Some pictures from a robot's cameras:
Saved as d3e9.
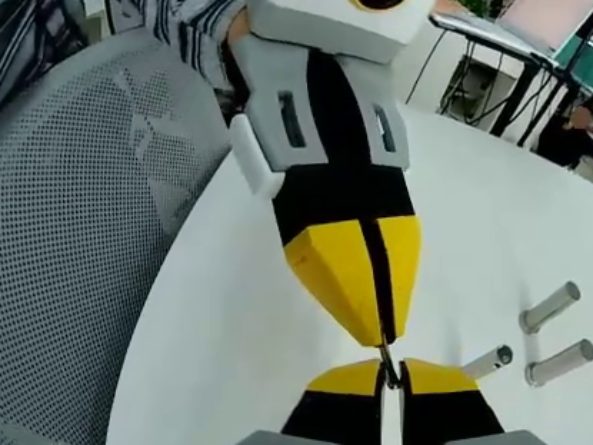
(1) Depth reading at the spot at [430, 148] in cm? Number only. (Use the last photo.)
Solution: 38.2
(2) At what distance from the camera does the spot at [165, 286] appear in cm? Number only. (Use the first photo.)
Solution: 21.8
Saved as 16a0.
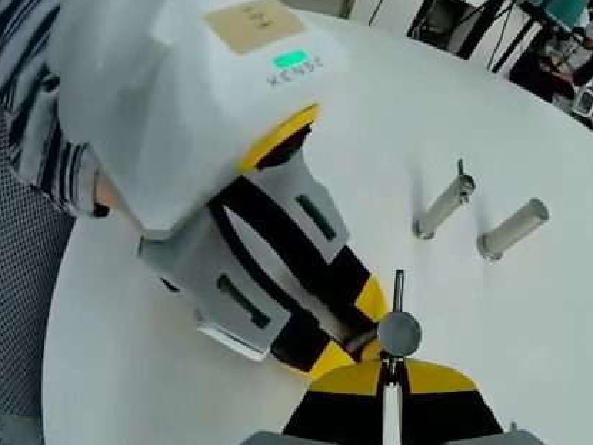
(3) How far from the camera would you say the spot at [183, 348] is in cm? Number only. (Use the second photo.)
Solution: 15.7
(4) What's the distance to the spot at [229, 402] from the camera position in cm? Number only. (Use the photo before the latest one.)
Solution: 16.9
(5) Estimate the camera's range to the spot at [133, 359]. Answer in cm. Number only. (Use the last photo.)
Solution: 14.8
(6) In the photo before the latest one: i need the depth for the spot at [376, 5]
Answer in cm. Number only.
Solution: 9.4
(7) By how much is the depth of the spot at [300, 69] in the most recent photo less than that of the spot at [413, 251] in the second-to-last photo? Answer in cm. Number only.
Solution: 4.4
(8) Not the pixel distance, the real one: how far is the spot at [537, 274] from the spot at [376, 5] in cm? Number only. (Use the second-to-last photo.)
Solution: 31.9
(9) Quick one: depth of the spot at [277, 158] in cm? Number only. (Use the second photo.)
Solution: 8.7
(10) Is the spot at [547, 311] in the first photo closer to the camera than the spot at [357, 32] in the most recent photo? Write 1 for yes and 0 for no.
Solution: 1
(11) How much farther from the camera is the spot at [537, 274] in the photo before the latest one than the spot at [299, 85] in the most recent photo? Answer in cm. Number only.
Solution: 18.8
